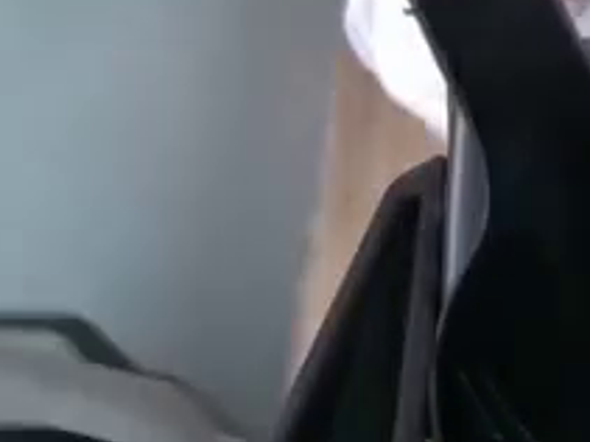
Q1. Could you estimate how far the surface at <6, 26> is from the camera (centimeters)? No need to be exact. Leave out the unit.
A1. 148

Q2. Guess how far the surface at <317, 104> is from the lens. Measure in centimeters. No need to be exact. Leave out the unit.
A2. 145

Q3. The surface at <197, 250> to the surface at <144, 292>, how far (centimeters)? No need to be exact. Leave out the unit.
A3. 9

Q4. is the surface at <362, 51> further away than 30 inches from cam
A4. Nope.

